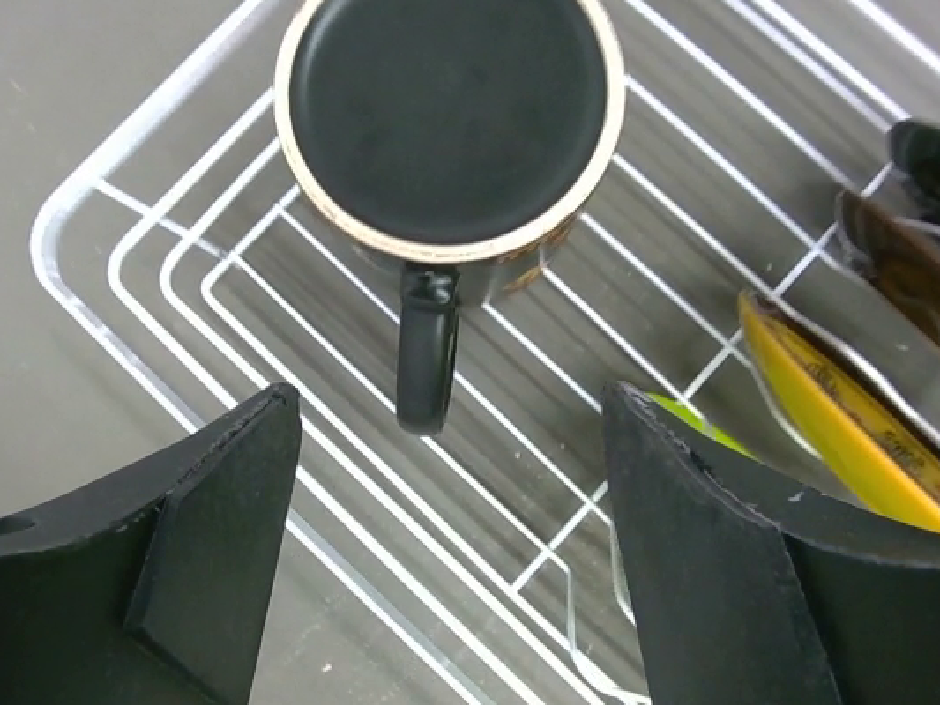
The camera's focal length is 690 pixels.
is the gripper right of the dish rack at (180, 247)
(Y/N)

Y

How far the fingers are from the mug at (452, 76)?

About 102 mm.

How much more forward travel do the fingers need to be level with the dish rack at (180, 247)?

153 mm in the pointing direction.

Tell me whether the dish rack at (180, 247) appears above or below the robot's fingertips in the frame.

The dish rack at (180, 247) appears above the robot's fingertips in the frame.

